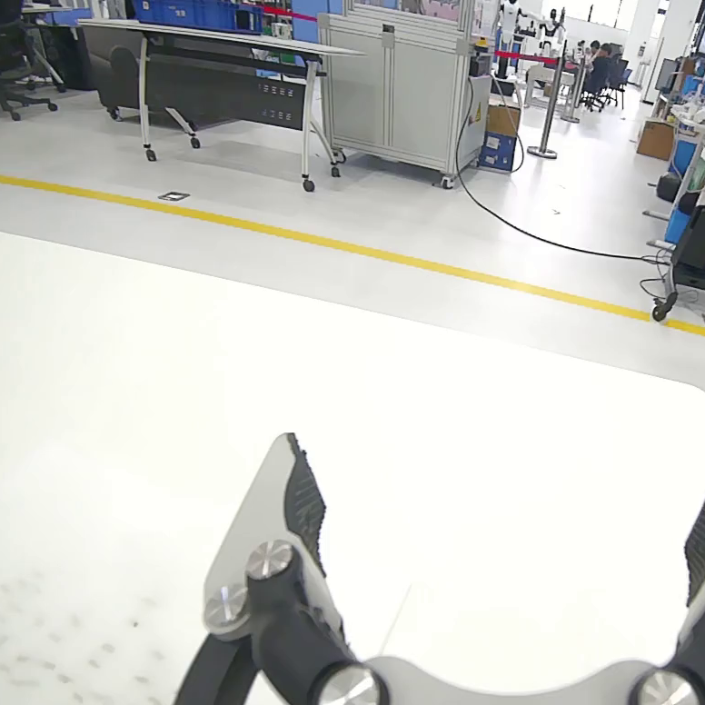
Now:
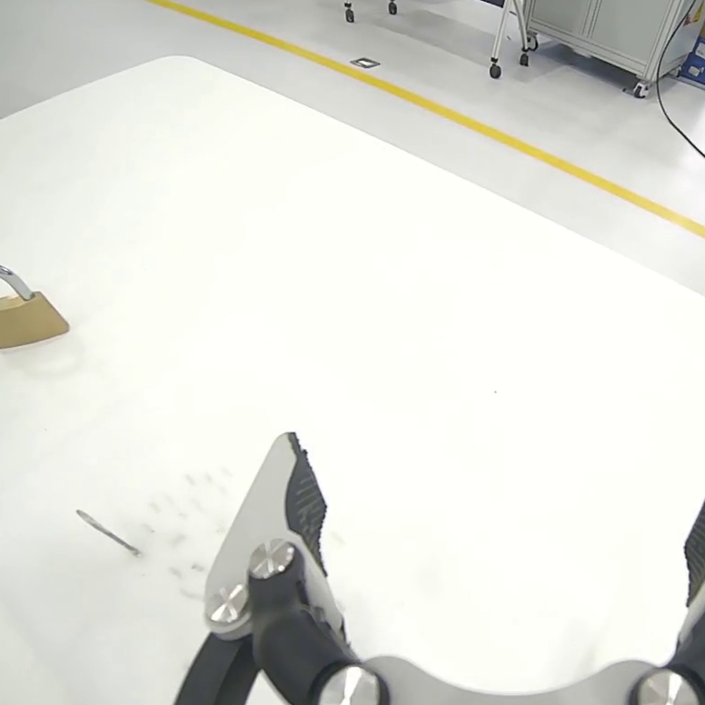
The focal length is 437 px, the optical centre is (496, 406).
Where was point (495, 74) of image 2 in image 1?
[309, 188]
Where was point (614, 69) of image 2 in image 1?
[419, 169]
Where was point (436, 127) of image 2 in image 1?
[265, 242]
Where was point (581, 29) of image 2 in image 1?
[382, 139]
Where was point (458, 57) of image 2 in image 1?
[269, 178]
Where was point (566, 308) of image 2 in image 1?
[350, 368]
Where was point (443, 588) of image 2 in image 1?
hidden
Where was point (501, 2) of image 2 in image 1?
[299, 125]
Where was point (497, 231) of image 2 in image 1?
[285, 320]
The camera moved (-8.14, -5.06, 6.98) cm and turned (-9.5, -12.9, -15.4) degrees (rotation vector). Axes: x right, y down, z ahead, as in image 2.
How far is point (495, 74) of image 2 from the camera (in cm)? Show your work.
Same point in image 1: (309, 188)
Lens distortion: too large to triangulate
Estimated depth ~ 233.6 cm
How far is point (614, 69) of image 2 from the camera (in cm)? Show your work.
Same point in image 1: (419, 169)
Lens distortion: too large to triangulate
Estimated depth ~ 276.4 cm
